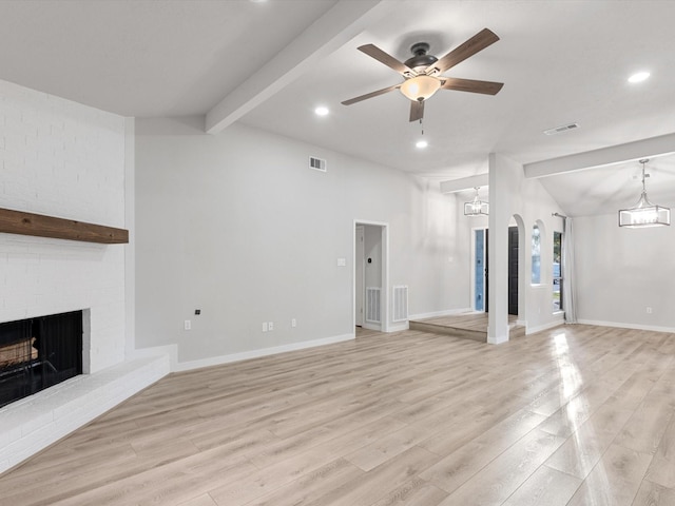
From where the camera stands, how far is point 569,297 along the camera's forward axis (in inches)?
329

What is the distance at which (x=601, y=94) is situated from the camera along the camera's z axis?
12.6ft

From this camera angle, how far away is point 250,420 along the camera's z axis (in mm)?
2992

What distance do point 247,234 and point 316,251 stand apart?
1.24 meters

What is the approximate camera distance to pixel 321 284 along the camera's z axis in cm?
575

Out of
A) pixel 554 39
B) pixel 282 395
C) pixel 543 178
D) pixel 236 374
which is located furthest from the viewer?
pixel 543 178

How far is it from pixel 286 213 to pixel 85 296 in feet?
8.90

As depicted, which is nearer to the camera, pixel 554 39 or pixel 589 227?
pixel 554 39

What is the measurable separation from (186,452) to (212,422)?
1.58 ft

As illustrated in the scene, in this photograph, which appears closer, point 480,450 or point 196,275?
point 480,450

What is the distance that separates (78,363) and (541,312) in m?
7.91

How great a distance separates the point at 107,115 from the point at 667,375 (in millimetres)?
7095

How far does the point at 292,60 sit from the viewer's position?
2928 millimetres

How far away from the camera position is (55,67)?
2.85 metres

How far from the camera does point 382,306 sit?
6.96 metres

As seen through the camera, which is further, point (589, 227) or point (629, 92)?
point (589, 227)

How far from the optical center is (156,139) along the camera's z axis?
13.8ft

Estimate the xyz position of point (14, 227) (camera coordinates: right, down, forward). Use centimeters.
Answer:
(-232, -19, 256)

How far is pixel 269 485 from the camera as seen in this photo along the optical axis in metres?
2.11

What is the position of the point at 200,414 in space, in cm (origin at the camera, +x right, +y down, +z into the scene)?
(-119, 141, 310)

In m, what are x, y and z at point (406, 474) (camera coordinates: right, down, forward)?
(0.43, 1.38, 2.22)

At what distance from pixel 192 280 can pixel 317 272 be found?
77.7 inches

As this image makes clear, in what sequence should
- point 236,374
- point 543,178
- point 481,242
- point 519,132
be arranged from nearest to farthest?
point 236,374 → point 519,132 → point 543,178 → point 481,242
